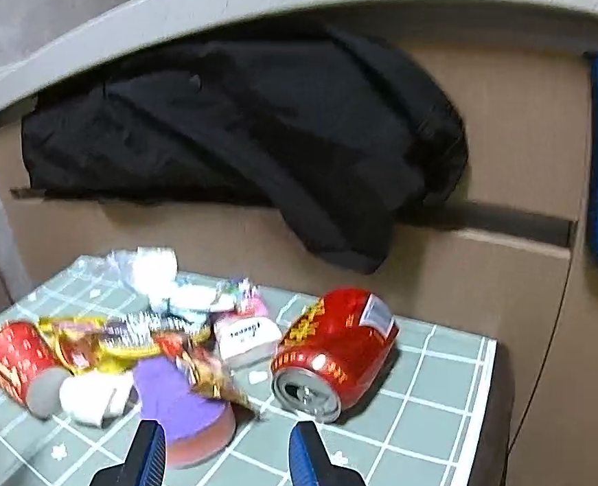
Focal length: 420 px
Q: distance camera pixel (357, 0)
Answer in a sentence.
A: Along the camera's viewing axis, pixel (357, 0) is 28.2 cm out.
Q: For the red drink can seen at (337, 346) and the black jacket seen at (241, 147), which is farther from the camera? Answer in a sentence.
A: Of the red drink can seen at (337, 346) and the black jacket seen at (241, 147), the one farther from the camera is the black jacket.
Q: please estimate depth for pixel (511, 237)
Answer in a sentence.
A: Measured from the camera, pixel (511, 237) is 32.1 cm away.
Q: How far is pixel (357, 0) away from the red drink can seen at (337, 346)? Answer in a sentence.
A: The Euclidean distance from pixel (357, 0) to the red drink can seen at (337, 346) measures 25.7 cm.
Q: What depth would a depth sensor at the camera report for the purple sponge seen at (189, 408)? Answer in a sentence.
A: The purple sponge seen at (189, 408) appears at a camera distance of 26.3 cm.
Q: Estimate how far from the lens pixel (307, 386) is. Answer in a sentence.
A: From the look of it, pixel (307, 386) is 27.5 cm from the camera.
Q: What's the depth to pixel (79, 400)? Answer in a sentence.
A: In this image, the depth of pixel (79, 400) is roughly 28.7 cm.
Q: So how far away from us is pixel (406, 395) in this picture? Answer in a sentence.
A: Seen from the camera, pixel (406, 395) lies at a depth of 30.1 cm.
